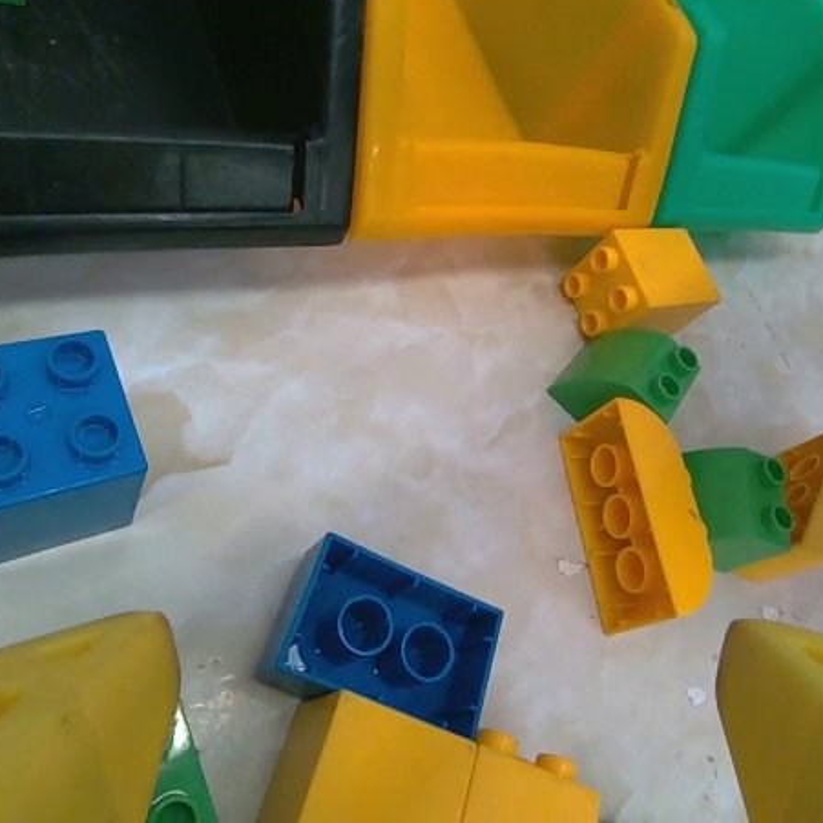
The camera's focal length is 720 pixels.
Q1. the blue upturned brick at (387, 632) less than 4 cm from the end effector fingertips
Answer yes or no.
A1. No.

Q2. Hand frame: the blue four-stud brick at (35, 440)'s up/down offset from the tool axis? [cm]
A2. 0.7 cm up.

Q3. Side offset from my fingertips to the blue four-stud brick at (35, 440)? [cm]
A3. 7.6 cm left.

Q4. How far is the blue four-stud brick at (35, 440) beyond where the jaws currently end, along the gripper axis? [cm]
A4. Approx. 4.3 cm.

